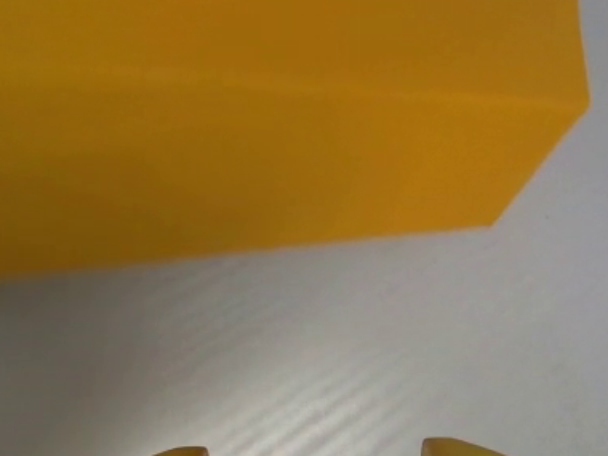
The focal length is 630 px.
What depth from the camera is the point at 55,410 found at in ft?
0.361

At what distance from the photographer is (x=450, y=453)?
0.082m

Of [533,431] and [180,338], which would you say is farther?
[533,431]

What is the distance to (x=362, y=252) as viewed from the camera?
0.498 feet

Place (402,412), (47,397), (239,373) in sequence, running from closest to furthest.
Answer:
(47,397)
(239,373)
(402,412)

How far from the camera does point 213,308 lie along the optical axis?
129 mm

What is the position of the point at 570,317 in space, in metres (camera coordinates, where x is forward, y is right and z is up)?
(0.198, 0.084, -0.028)

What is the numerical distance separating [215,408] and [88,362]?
28 millimetres

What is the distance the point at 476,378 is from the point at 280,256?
0.071 metres

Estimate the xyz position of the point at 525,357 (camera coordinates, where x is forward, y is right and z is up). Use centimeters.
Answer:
(18.4, 6.5, -3.8)

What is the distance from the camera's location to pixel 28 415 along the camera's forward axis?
108mm

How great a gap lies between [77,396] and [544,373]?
0.138 metres

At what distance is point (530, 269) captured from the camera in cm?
18.8

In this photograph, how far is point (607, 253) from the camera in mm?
211

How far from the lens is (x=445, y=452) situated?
0.083m

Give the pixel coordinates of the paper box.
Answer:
(154,71)

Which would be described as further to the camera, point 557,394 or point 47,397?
point 557,394

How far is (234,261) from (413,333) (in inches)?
2.14
